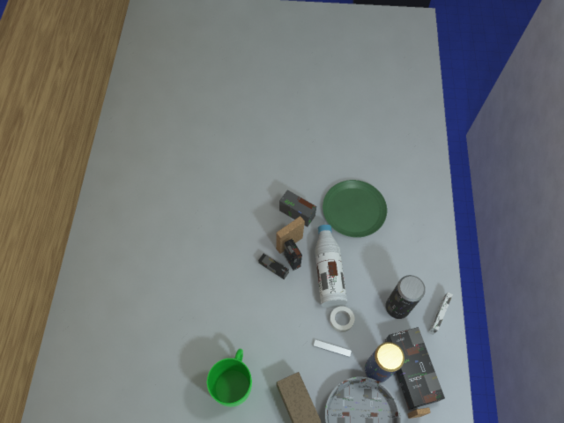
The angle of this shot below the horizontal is 64 degrees.
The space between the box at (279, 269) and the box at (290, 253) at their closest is 1.0 cm.
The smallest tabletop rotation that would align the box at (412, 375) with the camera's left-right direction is 75 degrees.
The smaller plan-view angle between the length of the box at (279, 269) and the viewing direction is 57 degrees.
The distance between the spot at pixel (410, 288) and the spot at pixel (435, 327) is 12.6 cm.
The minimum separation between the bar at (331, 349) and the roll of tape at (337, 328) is 3.2 cm.
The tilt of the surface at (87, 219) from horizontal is 0 degrees.
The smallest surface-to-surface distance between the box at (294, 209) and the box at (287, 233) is 2.4 cm.
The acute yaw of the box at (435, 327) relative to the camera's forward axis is 27 degrees.
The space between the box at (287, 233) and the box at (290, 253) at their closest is 0.7 cm.
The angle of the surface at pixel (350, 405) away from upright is 90 degrees.
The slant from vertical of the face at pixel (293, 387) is 90 degrees.
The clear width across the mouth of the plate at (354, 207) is 14.5 cm.
